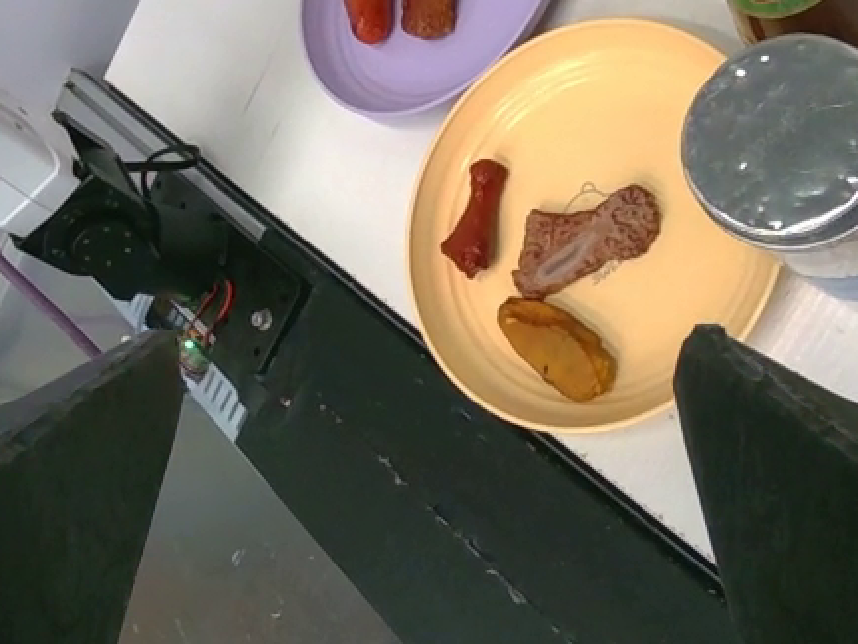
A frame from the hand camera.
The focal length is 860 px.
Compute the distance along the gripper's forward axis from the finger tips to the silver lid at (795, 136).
Estimated 0.084 meters.
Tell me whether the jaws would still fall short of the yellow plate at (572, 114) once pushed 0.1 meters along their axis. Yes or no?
yes
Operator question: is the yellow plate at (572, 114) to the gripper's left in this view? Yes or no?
no
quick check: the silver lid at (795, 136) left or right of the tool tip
I'd say right.
